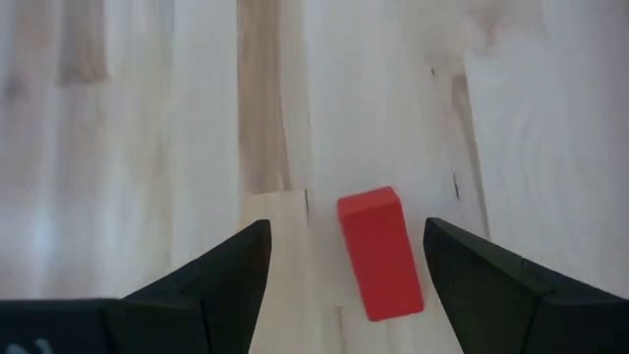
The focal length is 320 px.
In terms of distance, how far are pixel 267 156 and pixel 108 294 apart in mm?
122

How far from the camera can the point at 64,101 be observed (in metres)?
0.21

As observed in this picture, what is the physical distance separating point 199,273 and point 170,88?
167 mm

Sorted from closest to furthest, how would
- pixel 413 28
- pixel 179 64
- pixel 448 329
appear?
pixel 448 329 → pixel 413 28 → pixel 179 64

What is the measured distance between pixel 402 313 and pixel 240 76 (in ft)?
0.52

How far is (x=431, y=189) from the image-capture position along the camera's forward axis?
16.1 cm

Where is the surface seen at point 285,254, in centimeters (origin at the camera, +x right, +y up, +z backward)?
(-1.7, -3.9, -16.8)

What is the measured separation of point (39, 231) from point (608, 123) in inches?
12.73

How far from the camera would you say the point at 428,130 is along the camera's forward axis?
16.6 centimetres

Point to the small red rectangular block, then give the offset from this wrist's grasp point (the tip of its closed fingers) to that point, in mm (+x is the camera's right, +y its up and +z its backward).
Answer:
(380,253), offset (17, -14, -32)

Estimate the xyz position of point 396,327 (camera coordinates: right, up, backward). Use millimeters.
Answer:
(38, -71, -153)

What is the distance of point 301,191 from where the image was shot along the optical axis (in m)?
0.17

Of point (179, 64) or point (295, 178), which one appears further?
point (179, 64)

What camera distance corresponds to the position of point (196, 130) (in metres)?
0.19

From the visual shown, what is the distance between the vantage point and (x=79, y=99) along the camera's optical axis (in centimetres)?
21.0

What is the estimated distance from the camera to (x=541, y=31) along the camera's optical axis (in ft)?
0.54

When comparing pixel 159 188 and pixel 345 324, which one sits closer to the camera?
pixel 345 324

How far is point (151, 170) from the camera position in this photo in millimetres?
191
